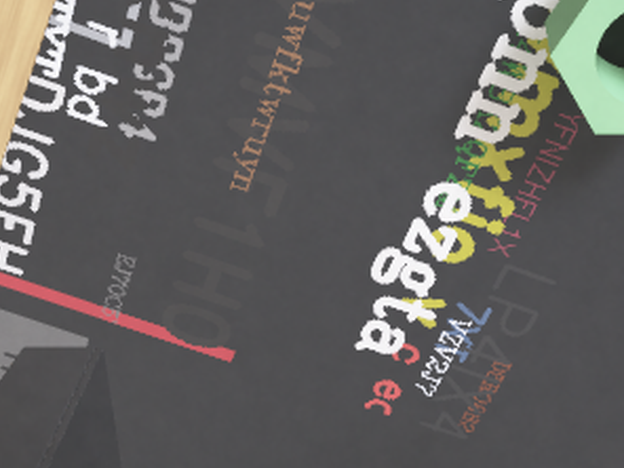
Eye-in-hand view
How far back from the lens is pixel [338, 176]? That's 175 mm.
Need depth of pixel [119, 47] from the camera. 167 mm from the camera.
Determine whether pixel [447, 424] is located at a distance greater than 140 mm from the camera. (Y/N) Y
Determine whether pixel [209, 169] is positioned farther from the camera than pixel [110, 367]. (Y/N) N
